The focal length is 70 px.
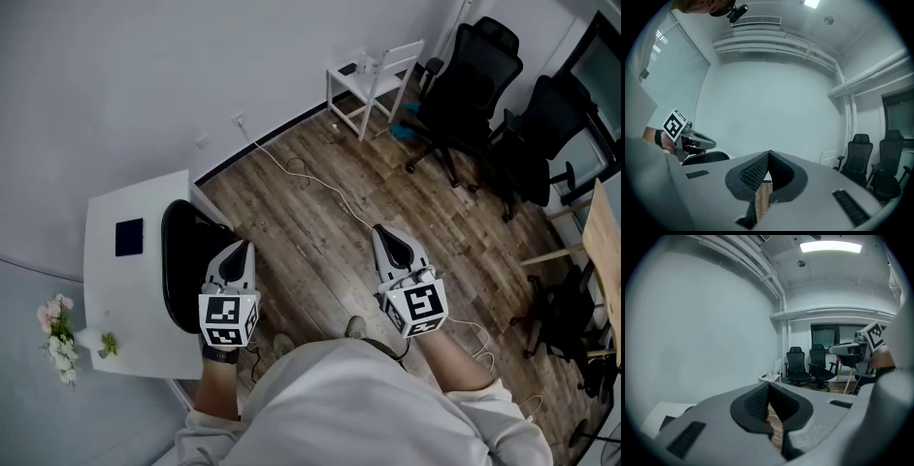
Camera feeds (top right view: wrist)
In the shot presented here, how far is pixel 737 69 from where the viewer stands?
4.096 ft

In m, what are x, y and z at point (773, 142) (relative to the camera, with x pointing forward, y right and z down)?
(1.168, 0.049, 0.457)

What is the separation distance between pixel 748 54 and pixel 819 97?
1989 mm

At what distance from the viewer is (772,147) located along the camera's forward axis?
1158 mm

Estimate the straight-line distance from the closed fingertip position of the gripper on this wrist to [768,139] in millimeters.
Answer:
1116

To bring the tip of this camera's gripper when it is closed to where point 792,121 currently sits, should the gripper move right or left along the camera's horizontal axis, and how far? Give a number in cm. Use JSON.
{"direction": "right", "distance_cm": 42.0}

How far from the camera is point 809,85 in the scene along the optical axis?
52.99 inches

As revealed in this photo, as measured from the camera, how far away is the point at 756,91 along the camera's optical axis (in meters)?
1.233

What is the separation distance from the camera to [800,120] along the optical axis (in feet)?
4.086

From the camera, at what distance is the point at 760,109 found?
1.206 metres

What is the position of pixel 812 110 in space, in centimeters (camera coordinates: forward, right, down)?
(129.0, 89.1, -12.7)

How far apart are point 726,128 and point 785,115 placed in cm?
113.2

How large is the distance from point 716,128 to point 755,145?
32.95 inches

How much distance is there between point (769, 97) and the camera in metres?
1.239

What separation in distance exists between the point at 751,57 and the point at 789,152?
2.278 m

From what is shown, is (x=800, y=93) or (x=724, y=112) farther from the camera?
(x=800, y=93)

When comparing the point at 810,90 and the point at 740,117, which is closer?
the point at 740,117

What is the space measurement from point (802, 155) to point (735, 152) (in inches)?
51.83

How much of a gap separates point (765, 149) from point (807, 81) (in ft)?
5.574

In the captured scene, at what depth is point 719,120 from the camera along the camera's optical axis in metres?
1.125

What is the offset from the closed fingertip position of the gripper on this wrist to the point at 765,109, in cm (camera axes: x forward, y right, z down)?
(110.7, -6.6, -18.6)

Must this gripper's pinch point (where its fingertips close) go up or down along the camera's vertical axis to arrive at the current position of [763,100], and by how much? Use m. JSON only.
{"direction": "up", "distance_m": 0.355}

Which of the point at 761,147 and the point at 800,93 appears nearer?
the point at 761,147

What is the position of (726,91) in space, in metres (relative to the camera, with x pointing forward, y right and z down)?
(1.187, -0.871, -0.512)

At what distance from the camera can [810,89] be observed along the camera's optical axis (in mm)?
1335
